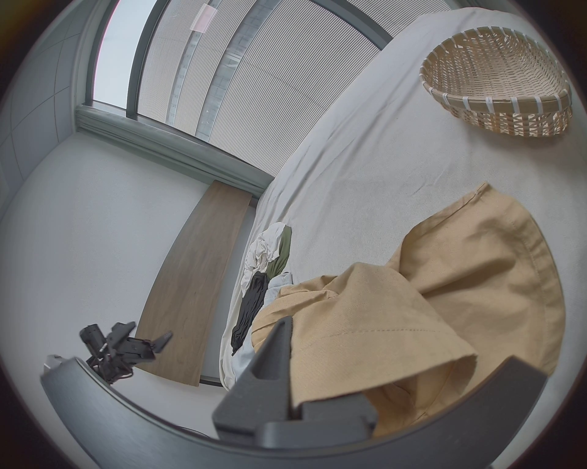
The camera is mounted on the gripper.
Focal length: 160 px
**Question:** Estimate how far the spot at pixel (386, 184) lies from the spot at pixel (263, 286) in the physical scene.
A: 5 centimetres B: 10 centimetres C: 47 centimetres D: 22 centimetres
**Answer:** C: 47 centimetres

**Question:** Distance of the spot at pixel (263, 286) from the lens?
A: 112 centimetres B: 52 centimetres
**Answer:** B: 52 centimetres

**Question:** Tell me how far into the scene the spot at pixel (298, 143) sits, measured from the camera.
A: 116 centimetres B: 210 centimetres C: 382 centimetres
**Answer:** A: 116 centimetres

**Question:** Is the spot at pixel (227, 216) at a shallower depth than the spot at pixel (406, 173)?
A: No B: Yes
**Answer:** A: No

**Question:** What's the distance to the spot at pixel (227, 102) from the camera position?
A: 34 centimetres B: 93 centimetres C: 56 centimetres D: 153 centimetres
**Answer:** B: 93 centimetres

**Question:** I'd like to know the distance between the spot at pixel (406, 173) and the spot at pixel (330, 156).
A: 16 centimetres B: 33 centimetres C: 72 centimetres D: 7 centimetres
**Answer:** B: 33 centimetres

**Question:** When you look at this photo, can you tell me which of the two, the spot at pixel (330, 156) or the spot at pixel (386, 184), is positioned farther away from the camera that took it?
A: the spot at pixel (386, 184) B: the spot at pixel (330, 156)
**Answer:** B: the spot at pixel (330, 156)

